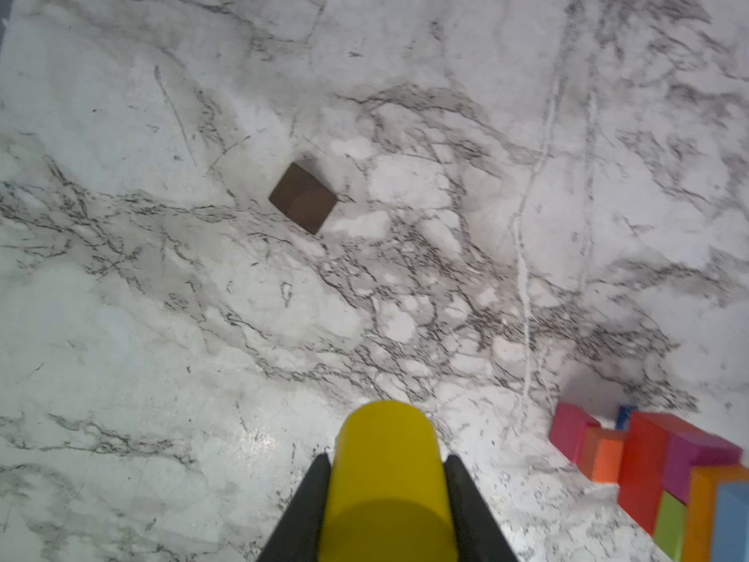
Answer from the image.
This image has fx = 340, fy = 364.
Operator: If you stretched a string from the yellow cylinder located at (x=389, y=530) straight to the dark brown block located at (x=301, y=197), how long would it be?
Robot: 18.4 centimetres.
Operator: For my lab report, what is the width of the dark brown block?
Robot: 3.8 centimetres.
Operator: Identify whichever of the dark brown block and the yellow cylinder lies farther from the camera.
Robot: The dark brown block.
